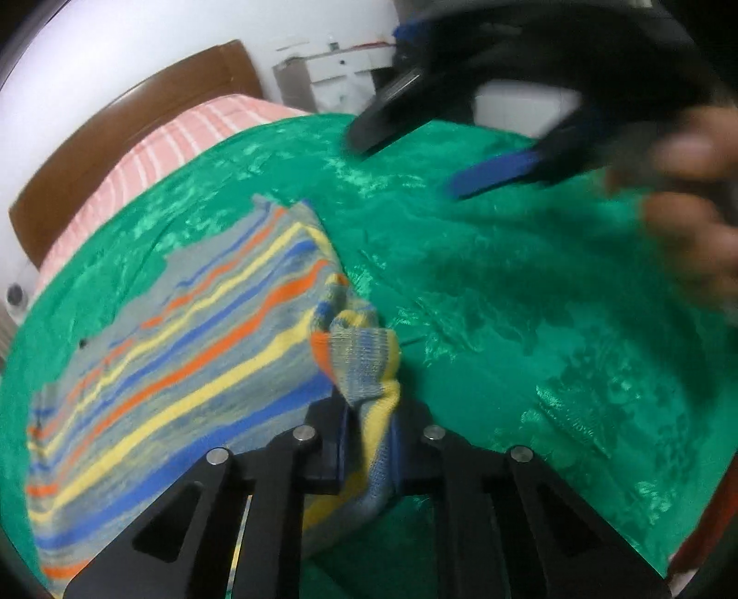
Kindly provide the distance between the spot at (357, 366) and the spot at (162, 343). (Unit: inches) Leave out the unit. 6.5
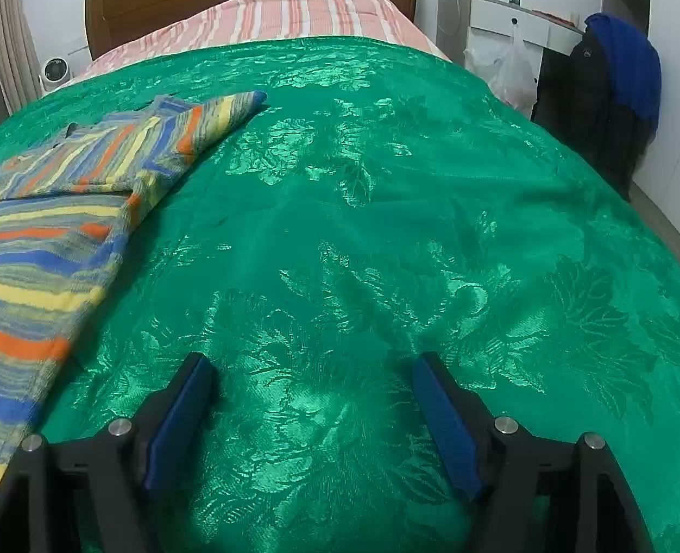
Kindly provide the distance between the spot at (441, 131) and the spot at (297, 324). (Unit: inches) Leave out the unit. 7.8
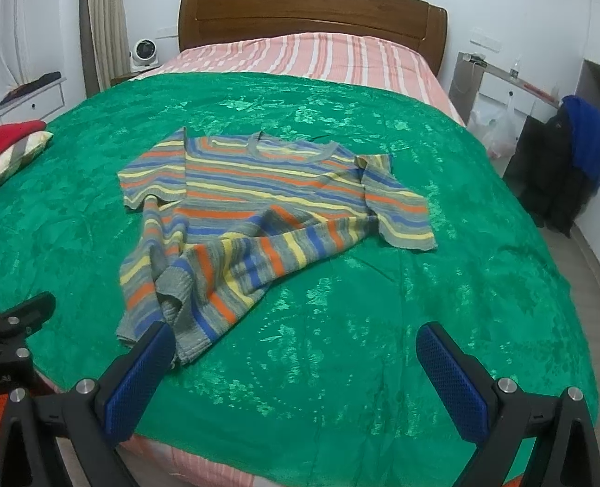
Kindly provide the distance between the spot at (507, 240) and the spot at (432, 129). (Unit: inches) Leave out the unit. 18.5
